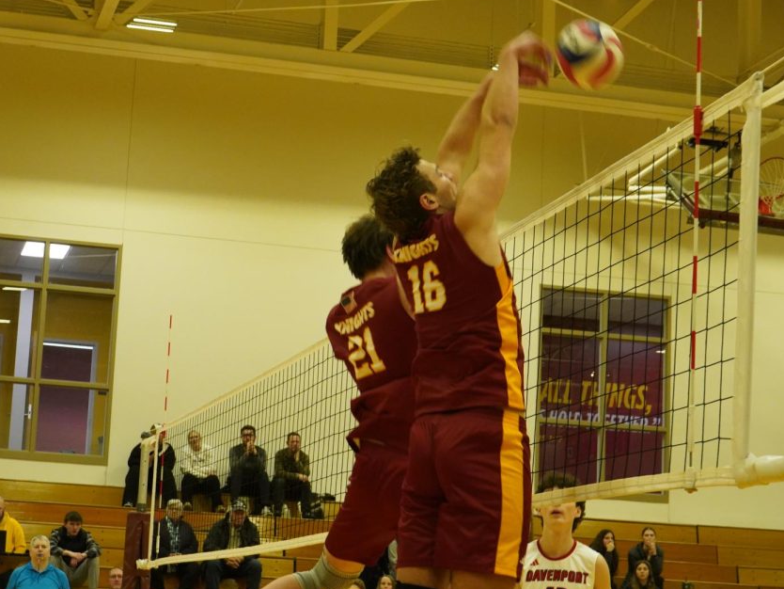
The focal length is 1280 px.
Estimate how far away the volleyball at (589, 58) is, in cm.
488.7
